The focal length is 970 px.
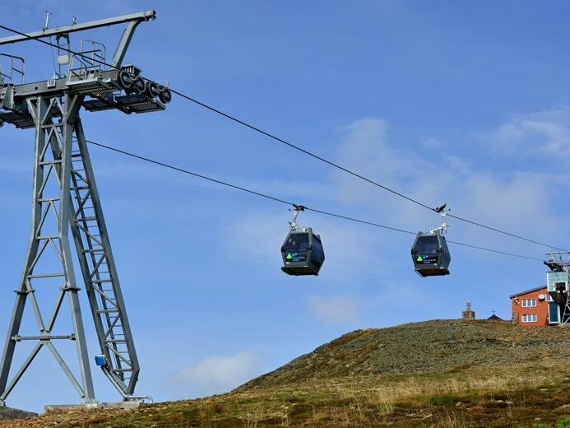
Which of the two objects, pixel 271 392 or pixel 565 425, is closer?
pixel 565 425

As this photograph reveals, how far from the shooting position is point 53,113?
114 ft

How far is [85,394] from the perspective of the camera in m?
31.7

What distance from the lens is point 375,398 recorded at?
29234mm

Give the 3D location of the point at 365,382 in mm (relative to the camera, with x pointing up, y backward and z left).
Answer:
(-6765, -38862, -3239)

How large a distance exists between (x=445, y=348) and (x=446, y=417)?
3655cm

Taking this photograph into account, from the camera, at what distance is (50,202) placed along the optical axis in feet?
110

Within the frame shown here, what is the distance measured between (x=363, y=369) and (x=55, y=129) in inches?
1182

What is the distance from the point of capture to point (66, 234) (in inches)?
1296

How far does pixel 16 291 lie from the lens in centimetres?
3273

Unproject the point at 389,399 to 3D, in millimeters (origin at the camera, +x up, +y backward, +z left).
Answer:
(-5470, -28502, -3079)

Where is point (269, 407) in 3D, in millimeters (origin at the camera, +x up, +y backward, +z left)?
(-5760, -28717, 466)

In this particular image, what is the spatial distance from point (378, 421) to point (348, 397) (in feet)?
16.9

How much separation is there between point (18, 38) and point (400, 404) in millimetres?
19365

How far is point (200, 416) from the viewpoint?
27.8 m

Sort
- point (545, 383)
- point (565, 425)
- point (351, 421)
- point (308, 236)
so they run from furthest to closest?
point (308, 236)
point (545, 383)
point (351, 421)
point (565, 425)

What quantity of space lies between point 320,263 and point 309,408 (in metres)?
12.9

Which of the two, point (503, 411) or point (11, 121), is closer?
point (503, 411)

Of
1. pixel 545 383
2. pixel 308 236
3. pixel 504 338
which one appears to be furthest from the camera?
pixel 504 338

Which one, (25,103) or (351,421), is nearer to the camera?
(351,421)

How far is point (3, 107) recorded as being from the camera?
3522 centimetres

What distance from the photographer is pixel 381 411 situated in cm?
2647

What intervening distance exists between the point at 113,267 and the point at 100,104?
19.4 feet
